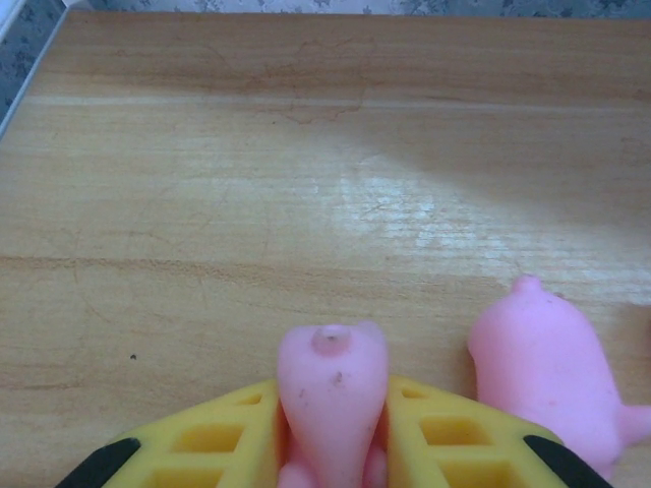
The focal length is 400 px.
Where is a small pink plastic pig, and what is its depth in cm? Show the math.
Position in the image: (333, 366)
Opposite edges: (282, 405), (382, 405)
Size in pixels = 382 - 282 = 100 px
Actual size ~ 1.9 cm
Depth = focal length * actual size / size in pixels = 400 * 1.9 / 100 = 7.6 cm
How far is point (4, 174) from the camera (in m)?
0.147
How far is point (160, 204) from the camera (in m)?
0.138
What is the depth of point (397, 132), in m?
0.148
